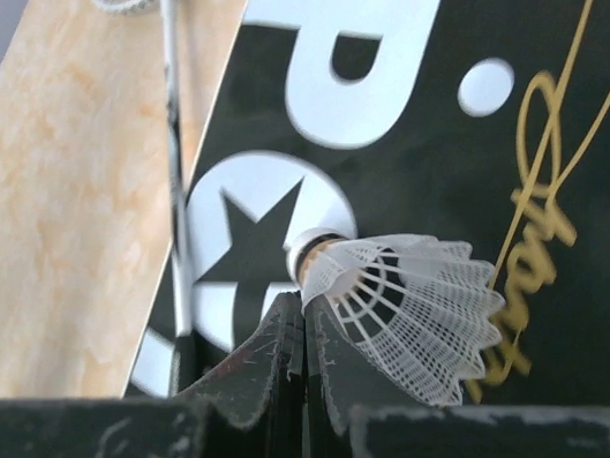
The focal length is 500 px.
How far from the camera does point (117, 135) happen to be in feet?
1.090

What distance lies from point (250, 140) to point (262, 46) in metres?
0.045

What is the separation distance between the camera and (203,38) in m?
0.293

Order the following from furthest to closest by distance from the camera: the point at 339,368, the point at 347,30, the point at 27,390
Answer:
the point at 27,390 > the point at 347,30 > the point at 339,368

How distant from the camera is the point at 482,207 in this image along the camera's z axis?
6.61 inches

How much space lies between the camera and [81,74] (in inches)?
14.76

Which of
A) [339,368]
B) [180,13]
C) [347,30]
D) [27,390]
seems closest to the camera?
[339,368]

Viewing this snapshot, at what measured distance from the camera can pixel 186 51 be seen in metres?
0.301

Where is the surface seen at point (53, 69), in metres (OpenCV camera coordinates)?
(-0.201, -0.127, 0.403)

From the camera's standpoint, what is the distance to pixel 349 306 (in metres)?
0.169

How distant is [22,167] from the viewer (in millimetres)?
409

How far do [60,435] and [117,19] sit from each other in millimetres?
382

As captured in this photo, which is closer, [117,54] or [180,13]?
[180,13]

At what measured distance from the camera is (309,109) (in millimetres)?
221

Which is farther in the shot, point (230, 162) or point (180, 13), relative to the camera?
point (180, 13)

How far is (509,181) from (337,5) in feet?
0.361

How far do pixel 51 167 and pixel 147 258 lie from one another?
14.6 centimetres

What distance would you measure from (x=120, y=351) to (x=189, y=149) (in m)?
0.125

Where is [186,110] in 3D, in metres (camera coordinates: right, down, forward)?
(-0.069, -0.069, 0.292)

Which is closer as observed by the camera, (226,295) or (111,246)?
(226,295)

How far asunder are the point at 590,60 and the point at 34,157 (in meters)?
0.392

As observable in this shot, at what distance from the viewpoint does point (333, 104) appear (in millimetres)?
213

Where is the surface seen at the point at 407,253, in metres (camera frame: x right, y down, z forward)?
(0.035, 0.008, 0.171)
